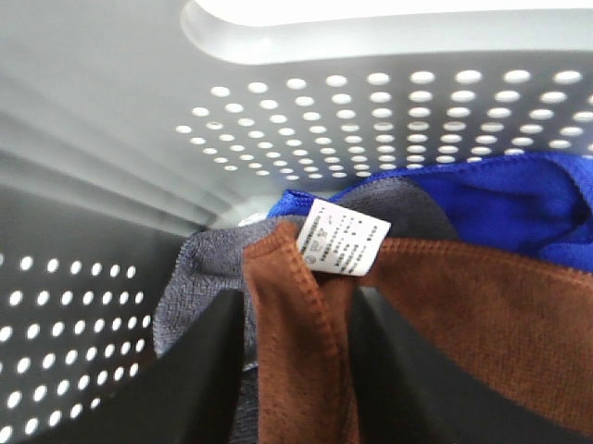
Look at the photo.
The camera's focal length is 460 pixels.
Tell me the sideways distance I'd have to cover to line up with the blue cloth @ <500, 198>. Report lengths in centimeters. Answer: Lining my fingers up with the blue cloth @ <500, 198> takes a sideways move of 7.7 centimeters to the right.
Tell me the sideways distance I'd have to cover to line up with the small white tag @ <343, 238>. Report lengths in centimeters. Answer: Lining my fingers up with the small white tag @ <343, 238> takes a sideways move of 1.6 centimeters to the right.
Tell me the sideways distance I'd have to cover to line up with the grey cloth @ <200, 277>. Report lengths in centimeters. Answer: Lining my fingers up with the grey cloth @ <200, 277> takes a sideways move of 3.6 centimeters to the left.
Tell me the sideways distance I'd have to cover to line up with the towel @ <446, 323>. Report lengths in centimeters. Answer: Lining my fingers up with the towel @ <446, 323> takes a sideways move of 4.5 centimeters to the right.
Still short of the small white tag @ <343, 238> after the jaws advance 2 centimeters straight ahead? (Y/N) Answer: Y
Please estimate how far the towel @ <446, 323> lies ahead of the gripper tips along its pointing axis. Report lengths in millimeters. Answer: In the pointing direction, the distance still to close between the jaws and the towel @ <446, 323> is 13 millimeters.
